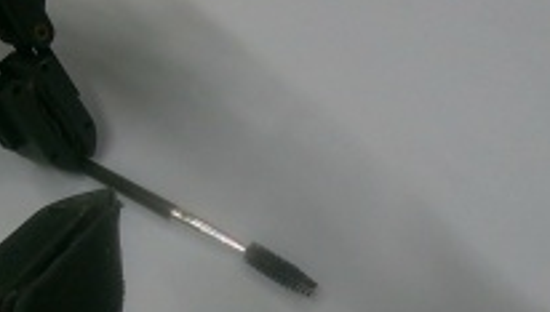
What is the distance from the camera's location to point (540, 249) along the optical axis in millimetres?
192

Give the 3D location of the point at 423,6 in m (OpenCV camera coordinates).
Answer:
(0.069, -0.070, 0.275)

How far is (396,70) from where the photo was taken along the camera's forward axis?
0.25 m

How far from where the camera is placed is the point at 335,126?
23.0 centimetres

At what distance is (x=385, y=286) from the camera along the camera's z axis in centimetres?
18.6

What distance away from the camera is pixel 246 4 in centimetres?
28.1

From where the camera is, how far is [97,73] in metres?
0.25

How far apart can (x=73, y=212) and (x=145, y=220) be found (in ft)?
0.40

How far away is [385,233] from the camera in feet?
0.65

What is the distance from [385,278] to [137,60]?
14.5cm

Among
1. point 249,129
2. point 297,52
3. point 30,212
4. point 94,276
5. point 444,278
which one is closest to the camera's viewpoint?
point 94,276

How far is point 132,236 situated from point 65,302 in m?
0.13

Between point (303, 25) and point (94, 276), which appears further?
point (303, 25)

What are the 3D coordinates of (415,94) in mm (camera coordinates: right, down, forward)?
(58, -25, 240)

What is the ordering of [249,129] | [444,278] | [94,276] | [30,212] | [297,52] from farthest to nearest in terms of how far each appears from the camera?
[297,52]
[249,129]
[30,212]
[444,278]
[94,276]

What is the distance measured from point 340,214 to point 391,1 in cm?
12.4

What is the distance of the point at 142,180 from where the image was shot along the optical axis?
8.54 inches

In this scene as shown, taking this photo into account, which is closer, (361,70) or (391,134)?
(391,134)

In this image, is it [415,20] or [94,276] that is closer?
[94,276]

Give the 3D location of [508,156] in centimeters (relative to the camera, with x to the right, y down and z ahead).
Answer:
(8.8, 0.0, 21.8)

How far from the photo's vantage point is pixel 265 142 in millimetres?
226

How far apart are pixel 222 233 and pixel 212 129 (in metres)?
0.05

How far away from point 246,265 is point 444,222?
0.231ft
